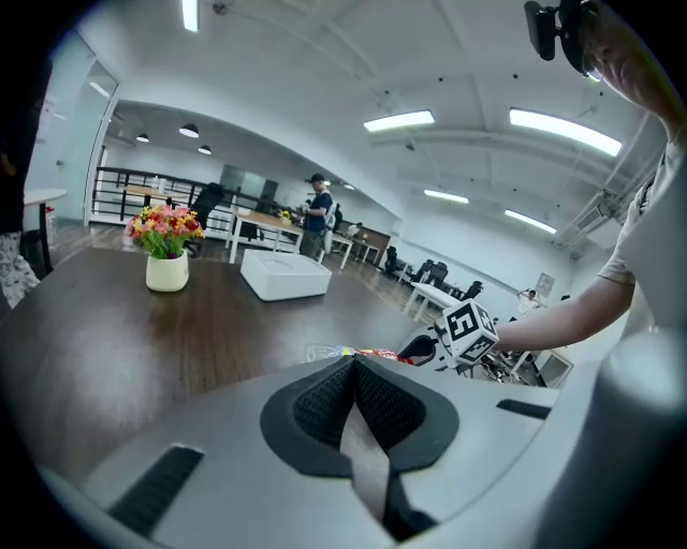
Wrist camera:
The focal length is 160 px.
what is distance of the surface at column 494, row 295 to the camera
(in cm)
It's roughly 394.4cm from the lens.
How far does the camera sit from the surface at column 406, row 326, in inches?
About 25.2in from the camera.
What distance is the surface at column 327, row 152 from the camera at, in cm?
It's about 327.0cm away.
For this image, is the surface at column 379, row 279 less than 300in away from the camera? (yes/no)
yes
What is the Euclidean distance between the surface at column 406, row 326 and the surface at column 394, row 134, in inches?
Somewhere around 169.6in.
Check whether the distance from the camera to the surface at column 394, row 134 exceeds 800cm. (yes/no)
no
